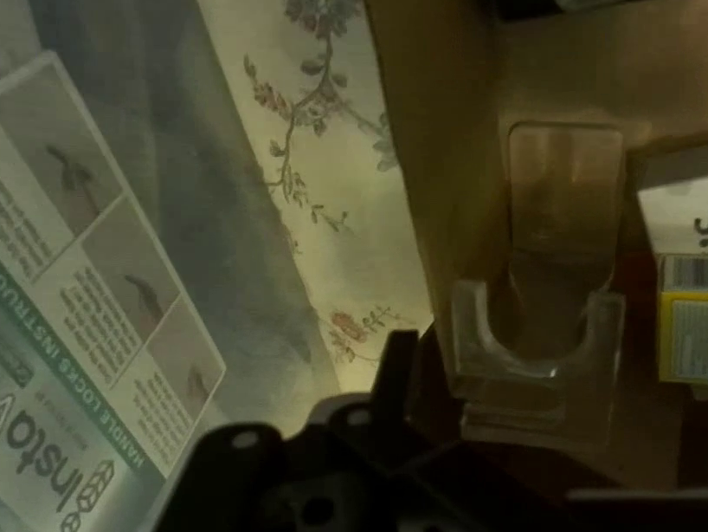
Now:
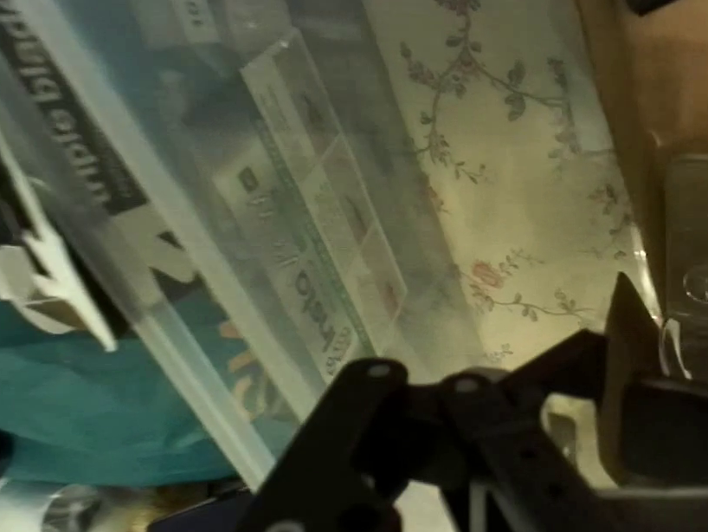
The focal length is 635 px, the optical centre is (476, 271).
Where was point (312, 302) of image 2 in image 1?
[38, 451]
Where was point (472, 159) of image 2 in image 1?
[332, 204]
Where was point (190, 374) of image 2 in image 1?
out of view
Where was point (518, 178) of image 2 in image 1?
[388, 235]
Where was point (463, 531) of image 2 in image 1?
on the gripper
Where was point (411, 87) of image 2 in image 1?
[258, 111]
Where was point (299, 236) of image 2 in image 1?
[22, 361]
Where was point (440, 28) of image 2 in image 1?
[294, 49]
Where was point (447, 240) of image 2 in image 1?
[302, 285]
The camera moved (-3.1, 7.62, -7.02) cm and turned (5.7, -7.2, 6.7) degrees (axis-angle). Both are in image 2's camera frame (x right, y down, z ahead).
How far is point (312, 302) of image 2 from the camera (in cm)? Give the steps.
Same point in image 1: (38, 451)
Lens distortion: small
Without the rotation = (38, 451) rotated by (-5.7, 7.2, -6.7) degrees = (160, 550)
Disparity in y = 550 - 302 = 248 px
Pixels from centre = 550 - 271 = 279 px
Depth = (focal length * move down - pixels from centre * move ahead) / disparity = (635 * 7.62 - 279 * (-7.02)) / 248 = (4838.7 - (-1958.58)) / 248 = 6797.28 / 248 = 27.4 cm
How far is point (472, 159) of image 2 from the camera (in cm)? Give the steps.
Same point in image 1: (332, 204)
Lens distortion: small
Without the rotation = (332, 204) rotated by (-5.7, 7.2, -6.7) degrees = (411, 280)
Disparity in y = 280 - 159 = 121 px
Pixels from centre = 280 - 271 = 9 px
Depth = (focal length * move down - pixels from centre * move ahead) / disparity = (635 * 7.62 - 9 * (-7.02)) / 121 = (4838.7 - (-63.18)) / 121 = 4901.88 / 121 = 40.5 cm
